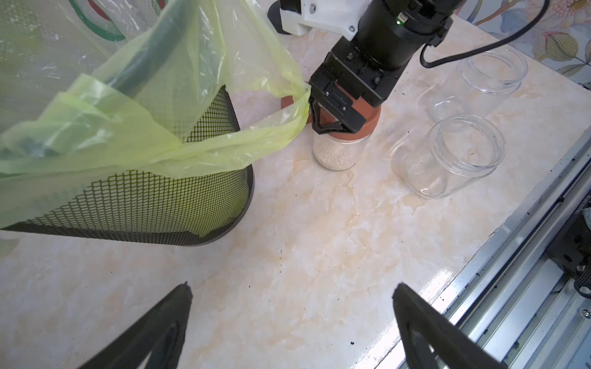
> Should you shift left or right to be lined up with the jar at <452, 168>?
right
> If the end effector travels 40 cm straight along where it's pointed, does it stop short of the jar at <452, 168>?
No
